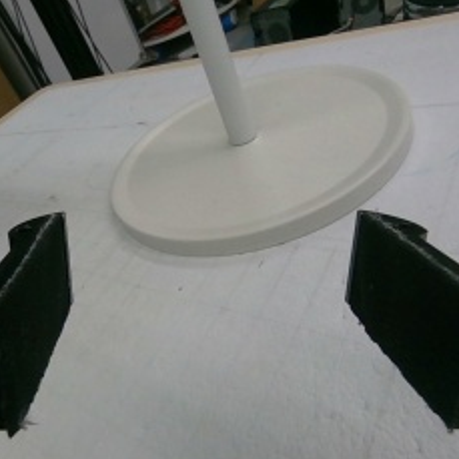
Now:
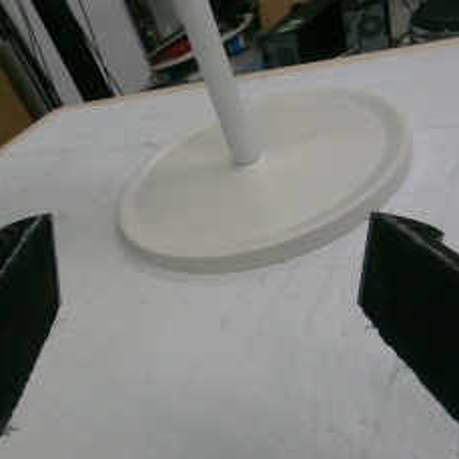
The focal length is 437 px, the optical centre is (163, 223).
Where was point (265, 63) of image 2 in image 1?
[257, 39]
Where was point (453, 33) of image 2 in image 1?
[448, 8]
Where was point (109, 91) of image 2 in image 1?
[98, 69]
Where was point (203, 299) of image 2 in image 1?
[201, 283]
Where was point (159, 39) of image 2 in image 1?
[149, 14]
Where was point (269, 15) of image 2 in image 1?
out of view
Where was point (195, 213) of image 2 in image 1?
[191, 195]
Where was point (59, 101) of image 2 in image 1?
[47, 79]
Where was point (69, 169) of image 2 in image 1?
[59, 149]
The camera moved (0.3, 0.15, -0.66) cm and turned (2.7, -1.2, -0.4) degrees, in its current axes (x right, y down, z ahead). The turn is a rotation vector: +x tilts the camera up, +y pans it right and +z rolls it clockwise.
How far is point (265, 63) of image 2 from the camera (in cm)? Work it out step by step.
Match in image 1: (257, 39)
Lens distortion: small
Without the rotation = (257, 39) rotated by (-2.7, 1.2, 0.4) degrees = (266, 63)
Parallax in x = 266 - 265 = 1 px, too small to triangulate
Estimated depth: about 175.0 cm
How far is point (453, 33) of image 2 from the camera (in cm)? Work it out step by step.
Match in image 1: (448, 8)
Lens distortion: small
Without the rotation = (448, 8) rotated by (-2.7, 1.2, 0.4) degrees = (456, 32)
Parallax in x = 456 - 453 = 3 px, too small to triangulate
Estimated depth: about 90.7 cm
